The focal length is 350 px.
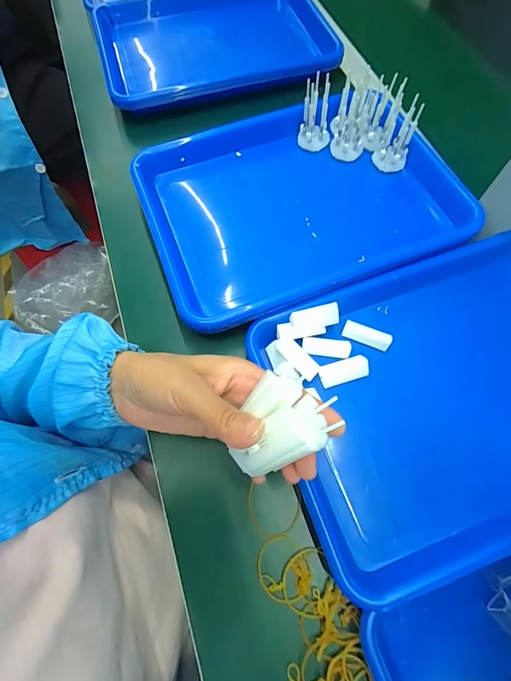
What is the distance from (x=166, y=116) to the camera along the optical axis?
49.7 centimetres

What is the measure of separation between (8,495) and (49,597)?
62 millimetres

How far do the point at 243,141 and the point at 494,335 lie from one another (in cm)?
36.7

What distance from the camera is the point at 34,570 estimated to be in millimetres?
198

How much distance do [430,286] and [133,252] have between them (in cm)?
74.0

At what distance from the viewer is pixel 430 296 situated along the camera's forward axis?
1.220 feet

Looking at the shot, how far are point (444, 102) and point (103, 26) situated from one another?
45.51 inches

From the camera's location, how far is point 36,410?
27.1 centimetres

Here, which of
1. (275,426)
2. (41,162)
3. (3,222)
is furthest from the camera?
(3,222)

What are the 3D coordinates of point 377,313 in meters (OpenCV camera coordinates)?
(0.128, -0.028, 0.364)

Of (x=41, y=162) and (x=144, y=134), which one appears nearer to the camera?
(x=144, y=134)

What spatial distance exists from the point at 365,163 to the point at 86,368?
1.302 ft

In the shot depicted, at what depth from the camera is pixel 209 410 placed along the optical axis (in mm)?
207

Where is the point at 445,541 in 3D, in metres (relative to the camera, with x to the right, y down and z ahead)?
(0.150, 0.158, 0.274)

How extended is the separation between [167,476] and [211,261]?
21.6 centimetres

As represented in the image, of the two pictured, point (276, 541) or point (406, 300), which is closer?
point (276, 541)

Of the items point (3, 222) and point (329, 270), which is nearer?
point (329, 270)

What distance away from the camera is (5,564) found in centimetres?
18.7

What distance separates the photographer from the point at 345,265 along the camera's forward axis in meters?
0.341

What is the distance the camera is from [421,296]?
371 mm

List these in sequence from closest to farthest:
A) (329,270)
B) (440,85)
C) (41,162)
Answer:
1. (329,270)
2. (41,162)
3. (440,85)

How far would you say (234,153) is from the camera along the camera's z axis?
437 mm

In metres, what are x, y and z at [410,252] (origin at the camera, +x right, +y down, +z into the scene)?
(0.154, -0.087, 0.345)
